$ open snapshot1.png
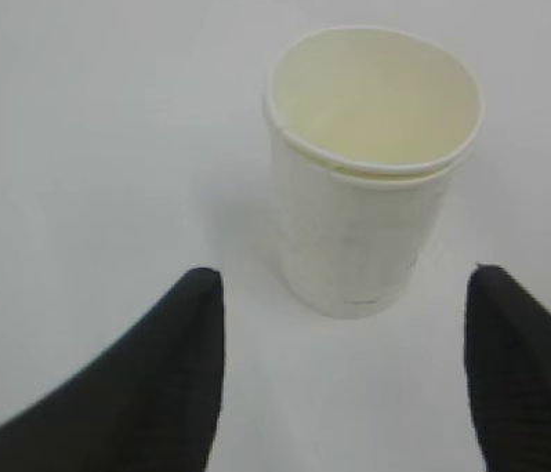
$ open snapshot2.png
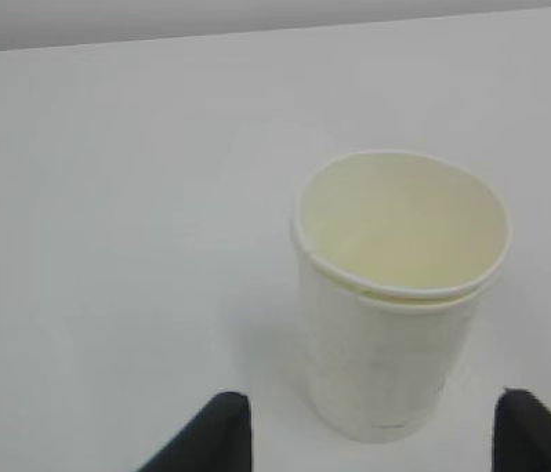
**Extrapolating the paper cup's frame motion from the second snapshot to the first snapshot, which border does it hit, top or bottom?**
Top.

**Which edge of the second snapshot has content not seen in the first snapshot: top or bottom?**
Top.

